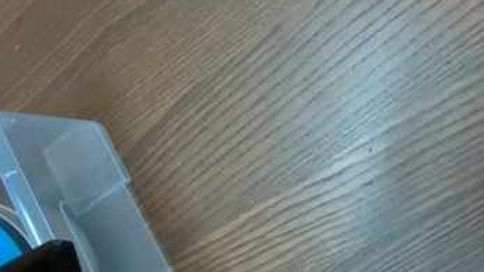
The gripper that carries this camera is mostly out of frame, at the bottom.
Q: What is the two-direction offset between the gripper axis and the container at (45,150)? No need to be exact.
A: 20 cm left and 12 cm down.
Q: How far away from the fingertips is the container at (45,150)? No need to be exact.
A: About 35 cm.
